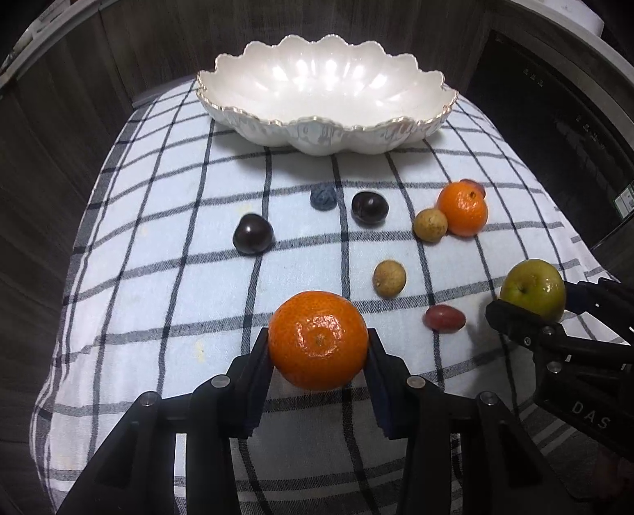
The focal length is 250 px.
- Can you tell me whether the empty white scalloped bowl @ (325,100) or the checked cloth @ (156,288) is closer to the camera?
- The checked cloth
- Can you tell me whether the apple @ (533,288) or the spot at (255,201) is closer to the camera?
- The apple @ (533,288)
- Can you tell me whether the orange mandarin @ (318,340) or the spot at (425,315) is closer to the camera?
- The orange mandarin @ (318,340)
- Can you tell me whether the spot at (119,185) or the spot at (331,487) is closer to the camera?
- The spot at (331,487)
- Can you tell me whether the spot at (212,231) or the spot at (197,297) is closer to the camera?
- The spot at (197,297)
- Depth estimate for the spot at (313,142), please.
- About 0.174 m
